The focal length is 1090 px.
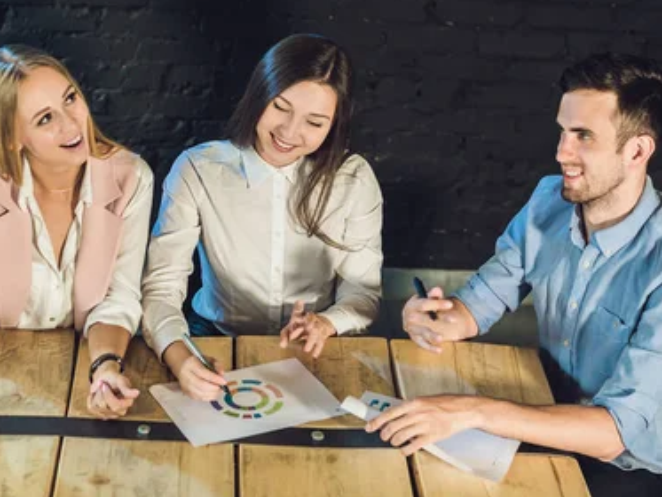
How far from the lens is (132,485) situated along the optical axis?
5.87ft

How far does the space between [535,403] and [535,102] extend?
174 cm

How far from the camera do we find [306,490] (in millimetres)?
1810

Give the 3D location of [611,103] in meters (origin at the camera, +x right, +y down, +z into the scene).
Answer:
(0.56, -0.29, 2.20)

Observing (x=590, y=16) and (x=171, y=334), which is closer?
(x=171, y=334)

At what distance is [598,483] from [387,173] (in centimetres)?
171

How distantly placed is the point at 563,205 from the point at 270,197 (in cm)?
68

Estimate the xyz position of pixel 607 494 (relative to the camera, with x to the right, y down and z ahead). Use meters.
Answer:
(0.56, 0.49, 2.23)

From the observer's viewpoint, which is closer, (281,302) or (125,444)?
(125,444)

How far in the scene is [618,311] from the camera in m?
2.25

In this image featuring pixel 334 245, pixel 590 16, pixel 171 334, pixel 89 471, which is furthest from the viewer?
pixel 590 16

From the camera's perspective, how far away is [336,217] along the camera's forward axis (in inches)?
104

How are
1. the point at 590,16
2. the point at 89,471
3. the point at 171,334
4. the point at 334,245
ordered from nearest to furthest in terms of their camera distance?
1. the point at 89,471
2. the point at 171,334
3. the point at 334,245
4. the point at 590,16

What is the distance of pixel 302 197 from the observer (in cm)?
258

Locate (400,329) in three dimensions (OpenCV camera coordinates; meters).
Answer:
(0.24, 0.27, 3.75)

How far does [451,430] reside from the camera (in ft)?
6.33

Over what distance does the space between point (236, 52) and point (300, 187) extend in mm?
1069

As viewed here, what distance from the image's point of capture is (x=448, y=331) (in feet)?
7.52

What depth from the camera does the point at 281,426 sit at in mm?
1952

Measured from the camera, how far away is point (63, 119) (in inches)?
91.1

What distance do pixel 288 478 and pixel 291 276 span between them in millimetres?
926

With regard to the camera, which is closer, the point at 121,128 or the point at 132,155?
the point at 132,155

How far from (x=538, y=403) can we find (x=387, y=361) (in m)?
0.31
